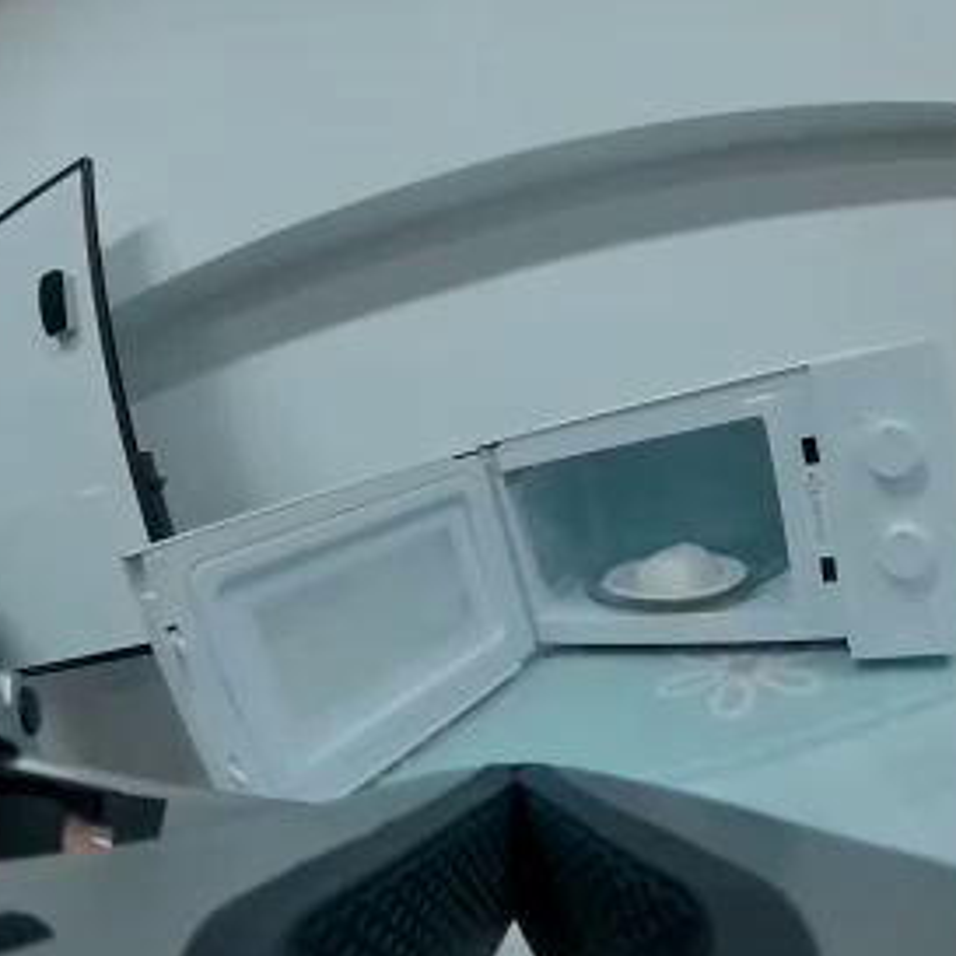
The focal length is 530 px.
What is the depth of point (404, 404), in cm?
100.3
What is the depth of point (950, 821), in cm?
21.7
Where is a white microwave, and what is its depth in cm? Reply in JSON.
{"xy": [898, 516], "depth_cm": 33.5}
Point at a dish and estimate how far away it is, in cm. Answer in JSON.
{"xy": [677, 579], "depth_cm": 51.9}
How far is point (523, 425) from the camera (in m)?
0.989
